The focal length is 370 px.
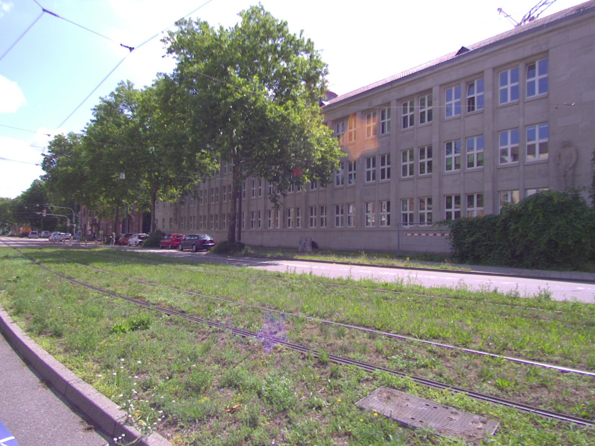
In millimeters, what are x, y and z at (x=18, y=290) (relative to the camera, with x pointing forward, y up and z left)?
(7502, -1382, 5917)

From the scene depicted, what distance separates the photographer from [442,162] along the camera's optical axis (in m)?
25.4

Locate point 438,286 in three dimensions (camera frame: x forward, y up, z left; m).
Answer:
(11.68, -1.89, -4.28)

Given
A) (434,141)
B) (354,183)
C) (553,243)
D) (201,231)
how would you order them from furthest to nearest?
1. (201,231)
2. (354,183)
3. (434,141)
4. (553,243)

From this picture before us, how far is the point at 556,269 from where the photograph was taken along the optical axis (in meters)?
15.5

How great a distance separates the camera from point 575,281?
42.7 ft

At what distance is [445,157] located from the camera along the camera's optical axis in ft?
83.6

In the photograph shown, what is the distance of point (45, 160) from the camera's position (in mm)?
61854

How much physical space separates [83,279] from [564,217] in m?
17.7

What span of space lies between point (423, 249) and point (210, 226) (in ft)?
104

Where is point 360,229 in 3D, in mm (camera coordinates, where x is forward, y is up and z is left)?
(29940, -505, -4955)

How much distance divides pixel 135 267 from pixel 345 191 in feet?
70.1

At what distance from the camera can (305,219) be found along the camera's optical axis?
116 feet

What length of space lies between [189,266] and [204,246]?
51.3ft

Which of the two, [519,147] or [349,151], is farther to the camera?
[349,151]

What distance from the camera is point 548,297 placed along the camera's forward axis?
32.6 ft

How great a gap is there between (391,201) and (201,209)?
3176 centimetres

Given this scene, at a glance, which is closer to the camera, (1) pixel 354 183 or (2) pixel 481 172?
(2) pixel 481 172

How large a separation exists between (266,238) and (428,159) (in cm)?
1894

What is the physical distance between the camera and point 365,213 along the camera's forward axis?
3034 centimetres

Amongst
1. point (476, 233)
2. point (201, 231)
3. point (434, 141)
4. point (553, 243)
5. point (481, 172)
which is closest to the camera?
point (553, 243)

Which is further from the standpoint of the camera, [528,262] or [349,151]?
[349,151]

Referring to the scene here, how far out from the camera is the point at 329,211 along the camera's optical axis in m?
32.8
